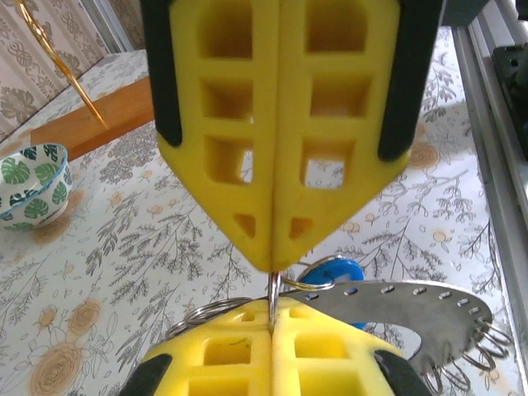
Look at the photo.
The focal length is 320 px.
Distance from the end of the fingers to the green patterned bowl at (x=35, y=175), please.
approximately 42.5 cm
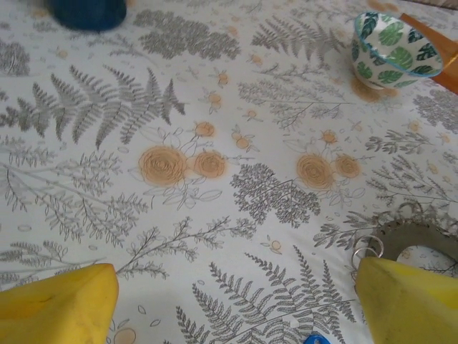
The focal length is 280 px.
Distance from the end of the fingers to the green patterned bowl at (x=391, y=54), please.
approximately 43.0 cm
